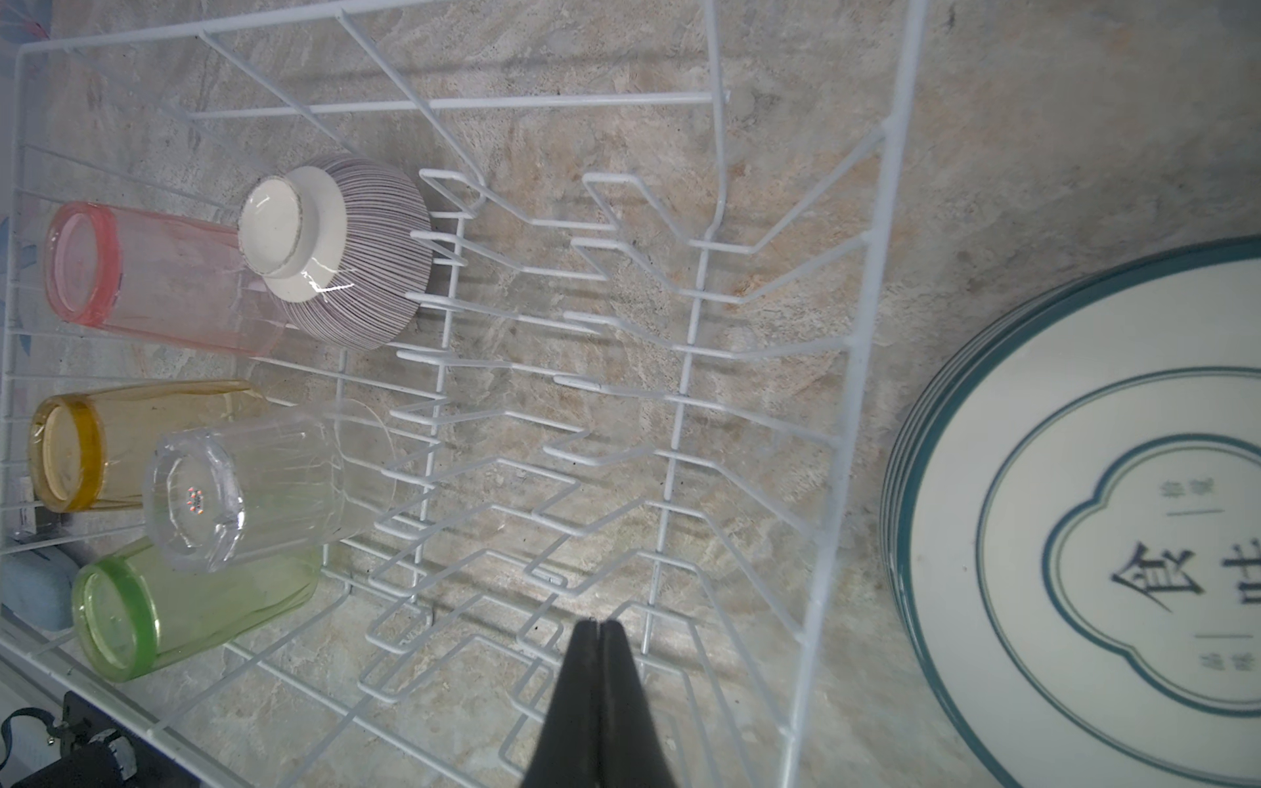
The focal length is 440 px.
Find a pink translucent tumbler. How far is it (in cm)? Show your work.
Pixel: (146, 274)
Edge pixels: (156, 340), (176, 217)
Apparent size = √((176 − 156)² + (340 − 217)²) = 125 px
Real size ≈ 6.9 cm
Depth = focal length × real size / apparent size = 440 × 6.9 / 125 = 24.3 cm
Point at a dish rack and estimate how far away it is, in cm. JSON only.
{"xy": [466, 605], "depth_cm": 26.1}
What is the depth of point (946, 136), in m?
0.202
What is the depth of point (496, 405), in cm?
28.3
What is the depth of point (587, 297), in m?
0.262
